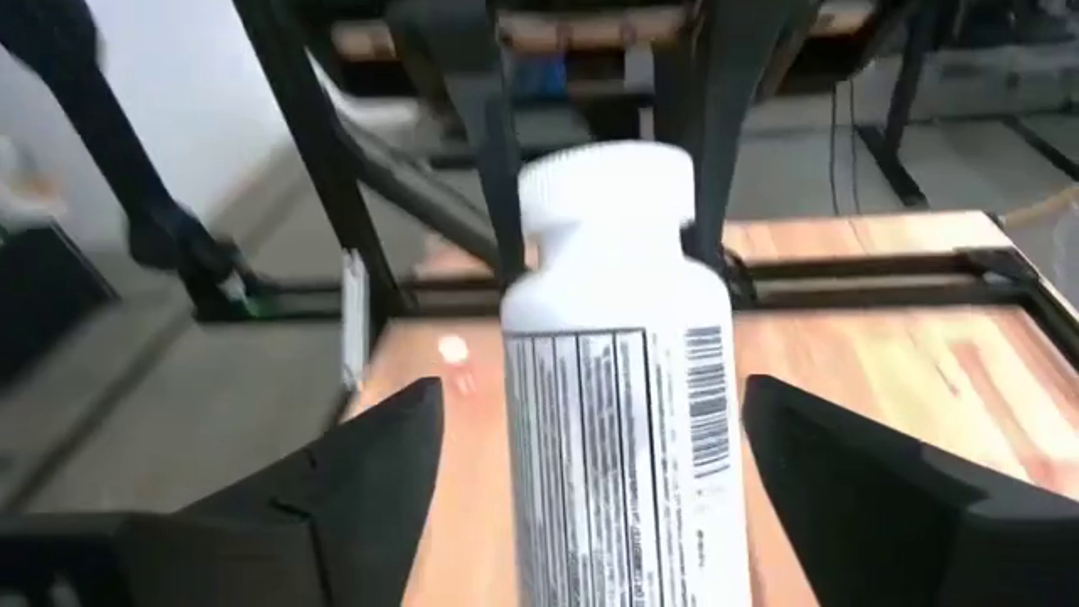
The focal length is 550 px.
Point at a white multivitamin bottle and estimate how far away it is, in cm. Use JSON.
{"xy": [616, 314], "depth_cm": 11.6}
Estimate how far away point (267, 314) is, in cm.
76.1
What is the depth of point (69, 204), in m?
2.33
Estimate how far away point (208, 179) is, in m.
2.85
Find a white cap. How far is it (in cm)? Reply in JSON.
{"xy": [619, 182], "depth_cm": 12.5}
